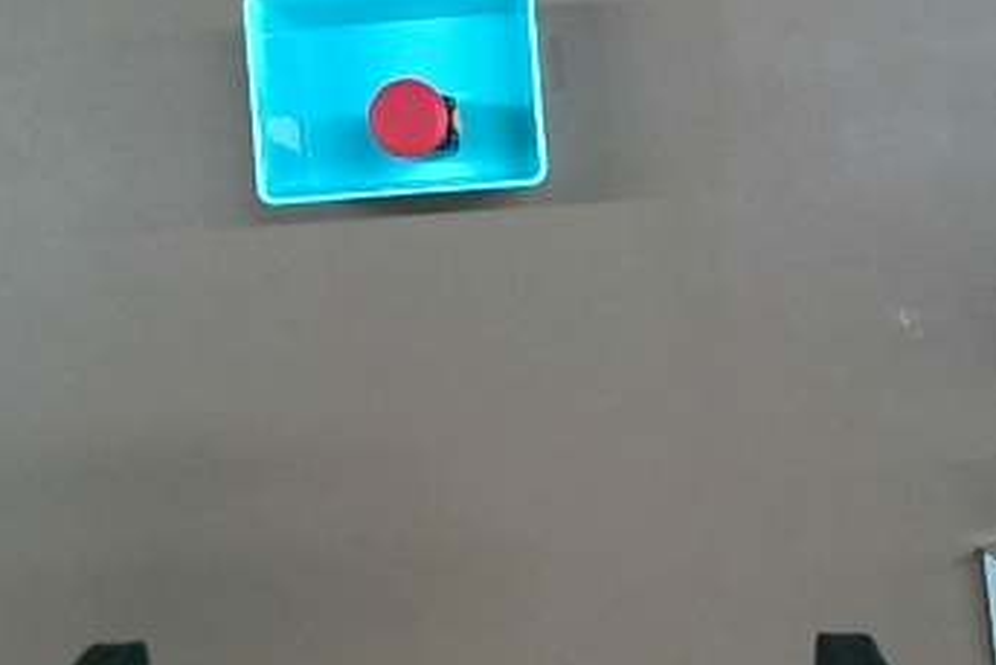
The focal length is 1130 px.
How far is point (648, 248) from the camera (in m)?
0.623
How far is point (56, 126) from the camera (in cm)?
62.6
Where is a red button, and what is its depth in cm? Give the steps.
Pixel: (407, 111)
Edge pixels: (409, 79), (409, 158)
Size in the image = 158 - 79 = 79 px
Real size ~ 3.8 cm
Depth = focal length * real size / size in the image = 1130 * 3.8 / 79 = 54.4 cm
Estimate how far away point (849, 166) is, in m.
0.620
